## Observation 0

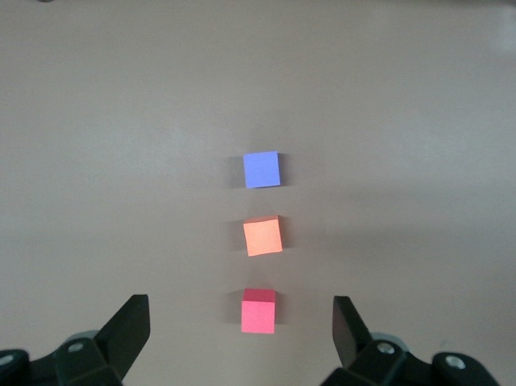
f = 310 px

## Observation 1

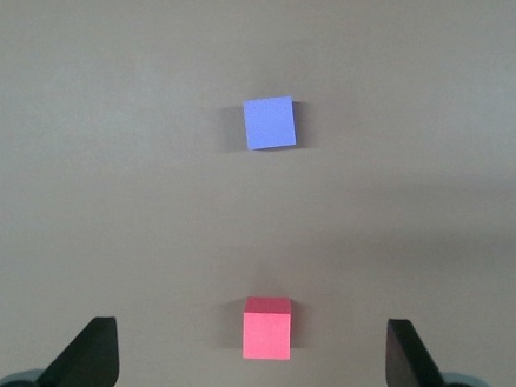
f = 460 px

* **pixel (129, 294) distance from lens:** 658 millimeters
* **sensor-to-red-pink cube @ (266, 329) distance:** 593 millimeters
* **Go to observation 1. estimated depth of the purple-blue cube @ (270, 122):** 564 millimeters
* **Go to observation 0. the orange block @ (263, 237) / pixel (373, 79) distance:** 361 millimeters
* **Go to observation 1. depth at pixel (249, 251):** 642 millimeters
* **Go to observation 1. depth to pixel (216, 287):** 650 millimeters
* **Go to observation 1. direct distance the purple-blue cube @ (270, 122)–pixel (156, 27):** 212 millimeters
